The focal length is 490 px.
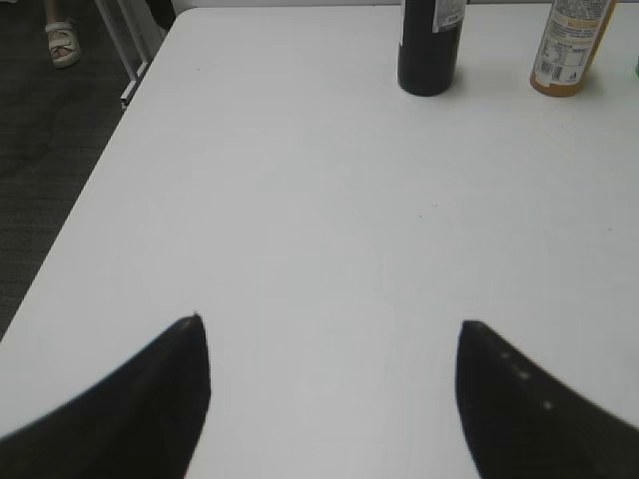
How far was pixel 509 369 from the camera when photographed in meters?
0.092

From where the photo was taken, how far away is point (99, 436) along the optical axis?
7.1 centimetres

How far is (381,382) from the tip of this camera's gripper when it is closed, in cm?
23.0

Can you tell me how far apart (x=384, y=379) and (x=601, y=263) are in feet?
0.631

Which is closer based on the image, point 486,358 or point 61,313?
point 486,358

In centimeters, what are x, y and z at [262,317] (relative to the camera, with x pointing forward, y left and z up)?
(37.3, 4.4, -7.2)

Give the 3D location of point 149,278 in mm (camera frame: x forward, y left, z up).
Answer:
(403, 139, -46)

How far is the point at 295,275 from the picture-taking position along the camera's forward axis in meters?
0.394

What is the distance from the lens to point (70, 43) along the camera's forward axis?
6.470ft

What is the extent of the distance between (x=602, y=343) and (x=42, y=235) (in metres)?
1.453

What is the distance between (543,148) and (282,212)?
0.825ft

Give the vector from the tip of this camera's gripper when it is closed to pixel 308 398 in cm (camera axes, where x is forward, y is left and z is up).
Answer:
(21.2, 1.1, -8.3)

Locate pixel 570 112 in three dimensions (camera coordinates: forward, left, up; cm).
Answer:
(49.1, -24.9, 11.0)

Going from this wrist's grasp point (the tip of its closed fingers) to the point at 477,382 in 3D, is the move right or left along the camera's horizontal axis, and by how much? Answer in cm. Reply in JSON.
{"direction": "right", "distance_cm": 3.0}

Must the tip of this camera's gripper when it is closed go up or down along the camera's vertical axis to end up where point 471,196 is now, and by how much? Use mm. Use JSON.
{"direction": "up", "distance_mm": 59}

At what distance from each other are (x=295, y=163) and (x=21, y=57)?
2.046 metres

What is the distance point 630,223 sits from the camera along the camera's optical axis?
0.401 m

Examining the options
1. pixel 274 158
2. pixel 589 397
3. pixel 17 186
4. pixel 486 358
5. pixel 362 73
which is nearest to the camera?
pixel 486 358

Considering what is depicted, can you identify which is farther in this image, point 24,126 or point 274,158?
point 24,126

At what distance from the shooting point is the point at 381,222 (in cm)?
42.2

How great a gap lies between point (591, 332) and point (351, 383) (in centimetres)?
17.1

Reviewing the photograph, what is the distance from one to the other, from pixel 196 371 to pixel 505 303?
0.304m

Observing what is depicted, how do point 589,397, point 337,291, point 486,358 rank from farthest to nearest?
point 337,291, point 589,397, point 486,358

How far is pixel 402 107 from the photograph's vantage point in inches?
20.38

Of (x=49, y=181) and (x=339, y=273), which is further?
(x=49, y=181)

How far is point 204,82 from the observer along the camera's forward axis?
57.6 cm

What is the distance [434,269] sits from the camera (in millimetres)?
387
